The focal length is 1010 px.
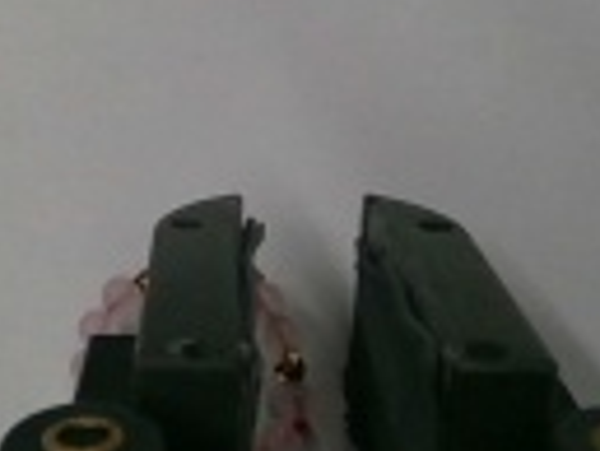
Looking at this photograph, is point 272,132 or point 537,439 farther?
point 272,132

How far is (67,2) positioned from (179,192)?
35 millimetres

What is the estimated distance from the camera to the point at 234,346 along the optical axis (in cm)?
7.0

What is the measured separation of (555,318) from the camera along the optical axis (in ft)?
0.377

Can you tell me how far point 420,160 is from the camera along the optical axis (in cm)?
12.5

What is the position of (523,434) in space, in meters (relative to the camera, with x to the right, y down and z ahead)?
(0.015, 0.014, 0.071)

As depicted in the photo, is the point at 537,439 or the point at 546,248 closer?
the point at 537,439

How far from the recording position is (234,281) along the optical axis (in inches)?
3.15

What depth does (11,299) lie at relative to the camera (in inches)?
4.80

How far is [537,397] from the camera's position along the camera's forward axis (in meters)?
0.070

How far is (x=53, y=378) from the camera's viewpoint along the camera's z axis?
4.62 inches

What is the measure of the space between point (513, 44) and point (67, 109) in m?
0.058

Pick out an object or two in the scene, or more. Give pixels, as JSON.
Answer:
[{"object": "pink bead bracelet", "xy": [281, 369]}]

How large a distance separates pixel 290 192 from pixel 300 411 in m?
0.028

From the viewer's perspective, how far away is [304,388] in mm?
110

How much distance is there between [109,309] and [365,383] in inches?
1.09

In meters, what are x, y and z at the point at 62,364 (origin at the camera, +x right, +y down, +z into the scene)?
(-0.028, 0.017, 0.118)
